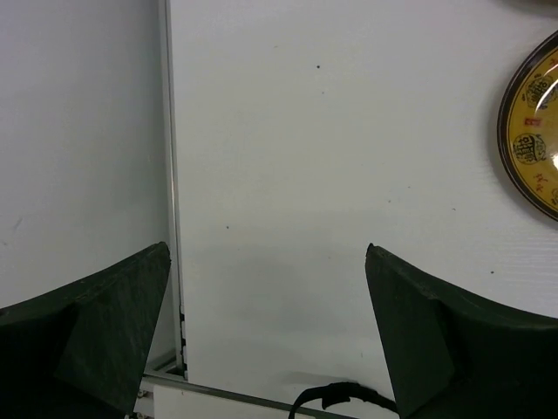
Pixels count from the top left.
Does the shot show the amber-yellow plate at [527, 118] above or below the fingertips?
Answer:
above
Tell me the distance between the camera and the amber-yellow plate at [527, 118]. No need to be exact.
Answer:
about 232 millimeters
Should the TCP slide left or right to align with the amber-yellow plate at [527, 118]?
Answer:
right
